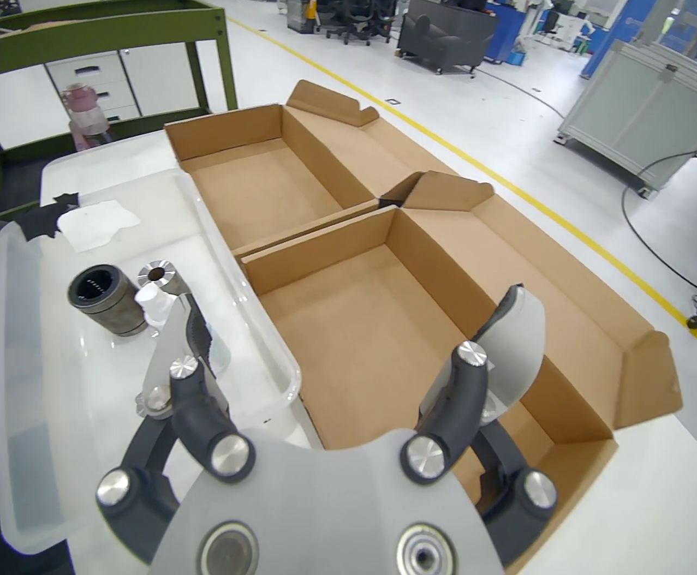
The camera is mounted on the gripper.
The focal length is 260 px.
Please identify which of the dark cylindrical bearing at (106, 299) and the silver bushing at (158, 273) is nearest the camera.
the dark cylindrical bearing
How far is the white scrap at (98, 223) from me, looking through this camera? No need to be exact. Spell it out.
twenty-eight centimetres
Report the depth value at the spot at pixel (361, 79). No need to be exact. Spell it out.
two hundred forty-two centimetres
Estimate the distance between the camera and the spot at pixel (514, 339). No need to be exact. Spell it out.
nine centimetres
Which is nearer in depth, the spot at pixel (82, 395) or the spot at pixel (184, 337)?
the spot at pixel (184, 337)
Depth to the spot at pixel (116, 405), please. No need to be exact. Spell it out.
twenty-five centimetres
